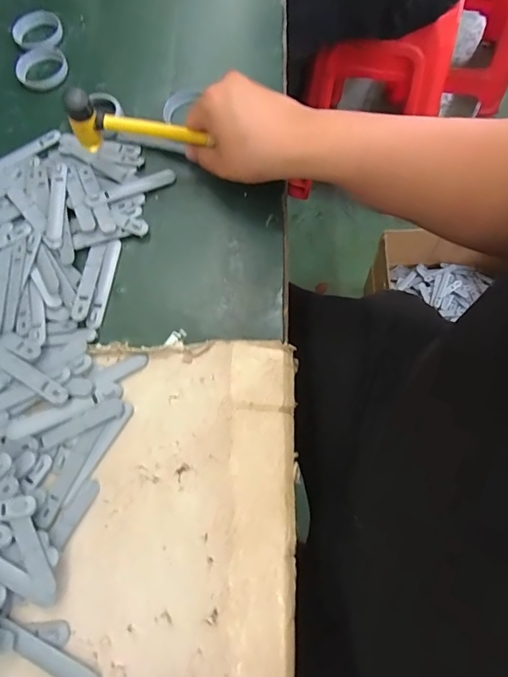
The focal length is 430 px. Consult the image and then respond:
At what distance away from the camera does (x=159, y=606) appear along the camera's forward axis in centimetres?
31.9

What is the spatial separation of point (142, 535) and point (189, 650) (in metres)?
0.086

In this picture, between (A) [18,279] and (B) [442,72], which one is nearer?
(A) [18,279]

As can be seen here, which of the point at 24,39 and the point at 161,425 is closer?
the point at 161,425

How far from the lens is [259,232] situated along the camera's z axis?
425 mm

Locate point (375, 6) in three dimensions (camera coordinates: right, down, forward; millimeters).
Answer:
(227, -622, 802)

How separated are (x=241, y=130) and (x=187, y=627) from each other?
0.396 m

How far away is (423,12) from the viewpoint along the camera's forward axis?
80.2 cm

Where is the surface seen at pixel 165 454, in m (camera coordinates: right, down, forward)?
(-0.072, 0.096, 0.352)

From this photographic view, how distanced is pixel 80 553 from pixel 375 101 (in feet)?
5.089

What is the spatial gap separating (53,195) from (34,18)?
28.4cm

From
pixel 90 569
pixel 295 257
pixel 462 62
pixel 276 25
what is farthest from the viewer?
pixel 462 62

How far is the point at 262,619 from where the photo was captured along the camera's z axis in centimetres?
31.1

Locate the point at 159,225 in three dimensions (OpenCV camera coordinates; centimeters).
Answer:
(-9.5, -11.3, 43.2)

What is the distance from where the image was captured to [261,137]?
1.211ft

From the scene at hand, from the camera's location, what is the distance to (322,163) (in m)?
0.371

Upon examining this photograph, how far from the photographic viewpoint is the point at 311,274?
1.251 m

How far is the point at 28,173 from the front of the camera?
453 millimetres

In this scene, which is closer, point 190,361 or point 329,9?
point 190,361

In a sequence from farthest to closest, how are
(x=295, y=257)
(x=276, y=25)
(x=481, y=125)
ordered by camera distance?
(x=295, y=257) > (x=276, y=25) > (x=481, y=125)

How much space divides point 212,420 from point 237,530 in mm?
88

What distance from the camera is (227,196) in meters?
0.443

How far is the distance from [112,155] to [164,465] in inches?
13.07
